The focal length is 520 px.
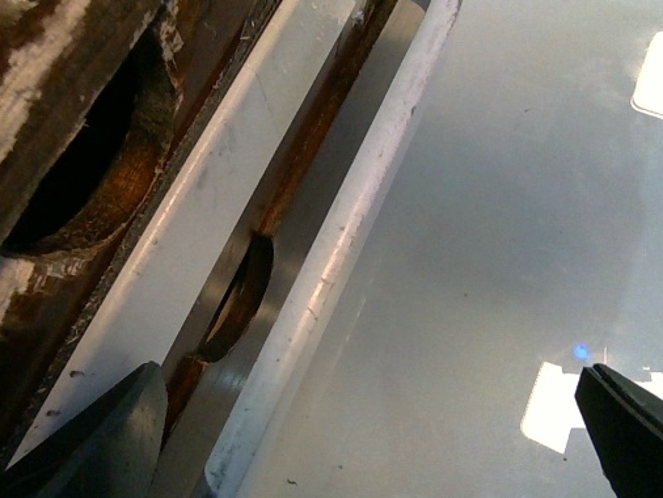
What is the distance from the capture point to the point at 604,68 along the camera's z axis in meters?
0.325

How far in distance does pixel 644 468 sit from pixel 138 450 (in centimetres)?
8.3

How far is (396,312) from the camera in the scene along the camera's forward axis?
0.910 ft

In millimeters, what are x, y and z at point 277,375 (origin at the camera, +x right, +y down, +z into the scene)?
(-10, 23, 94)

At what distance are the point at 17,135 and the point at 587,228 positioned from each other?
28.3 centimetres

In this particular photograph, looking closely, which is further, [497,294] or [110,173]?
[497,294]

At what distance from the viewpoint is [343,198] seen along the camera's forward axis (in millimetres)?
104

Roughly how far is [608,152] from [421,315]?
0.144 meters

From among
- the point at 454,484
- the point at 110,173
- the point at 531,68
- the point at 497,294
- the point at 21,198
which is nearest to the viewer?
the point at 21,198

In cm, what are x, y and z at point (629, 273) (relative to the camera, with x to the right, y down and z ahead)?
(15.4, 1.3, 27.3)

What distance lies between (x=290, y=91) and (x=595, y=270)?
21.5 cm

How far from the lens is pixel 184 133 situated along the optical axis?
100 millimetres

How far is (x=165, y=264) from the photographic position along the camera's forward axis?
100mm

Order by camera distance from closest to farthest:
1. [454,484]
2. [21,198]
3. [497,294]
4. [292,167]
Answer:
[21,198] < [292,167] < [454,484] < [497,294]

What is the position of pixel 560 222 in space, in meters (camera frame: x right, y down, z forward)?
(0.124, -0.014, 0.288)

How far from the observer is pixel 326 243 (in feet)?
0.329

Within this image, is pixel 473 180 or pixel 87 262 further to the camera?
pixel 473 180

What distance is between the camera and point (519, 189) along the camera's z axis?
298 mm

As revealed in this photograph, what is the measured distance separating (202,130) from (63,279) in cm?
3.9

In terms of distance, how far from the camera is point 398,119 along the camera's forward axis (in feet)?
0.362

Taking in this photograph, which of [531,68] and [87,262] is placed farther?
[531,68]

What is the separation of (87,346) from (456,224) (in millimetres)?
236

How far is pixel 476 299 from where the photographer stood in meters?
0.276
